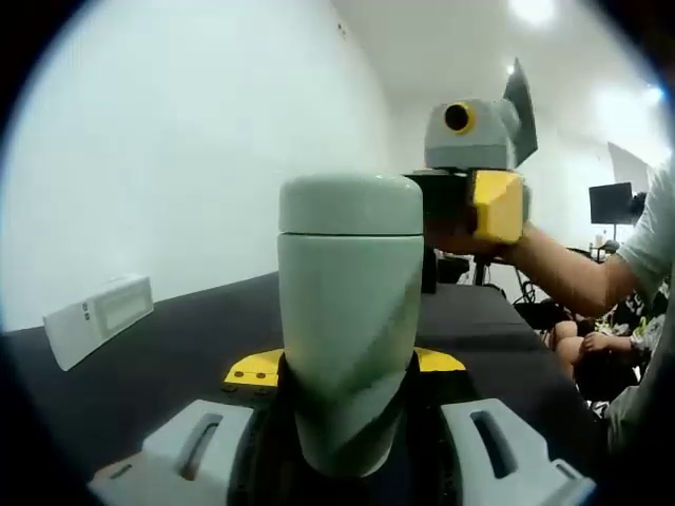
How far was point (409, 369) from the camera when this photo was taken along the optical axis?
0.090 m

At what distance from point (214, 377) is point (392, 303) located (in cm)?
20.0

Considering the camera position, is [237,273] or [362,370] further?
[237,273]

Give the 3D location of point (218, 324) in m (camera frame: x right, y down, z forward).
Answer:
(-0.189, 0.108, 0.292)

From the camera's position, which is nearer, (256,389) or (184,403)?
(256,389)

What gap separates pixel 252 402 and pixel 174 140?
0.532 m

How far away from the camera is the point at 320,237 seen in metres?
0.068

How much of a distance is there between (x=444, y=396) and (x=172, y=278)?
0.517 m

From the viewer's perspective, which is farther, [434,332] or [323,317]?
[434,332]

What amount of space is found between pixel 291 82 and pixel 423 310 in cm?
90.3

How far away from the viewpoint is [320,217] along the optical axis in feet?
0.222

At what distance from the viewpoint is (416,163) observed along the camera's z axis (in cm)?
216.2

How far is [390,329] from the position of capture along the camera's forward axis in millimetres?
75

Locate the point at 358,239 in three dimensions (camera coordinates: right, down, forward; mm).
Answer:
(5, -4, 67)

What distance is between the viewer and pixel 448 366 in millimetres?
81

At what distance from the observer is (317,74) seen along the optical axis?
2.699 feet

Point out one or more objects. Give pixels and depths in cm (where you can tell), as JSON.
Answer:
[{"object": "black table", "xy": [158, 358]}, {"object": "white wall", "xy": [179, 137], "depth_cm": 34.9}, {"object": "monitor", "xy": [610, 200]}]

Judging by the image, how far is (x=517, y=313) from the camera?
12.88 inches
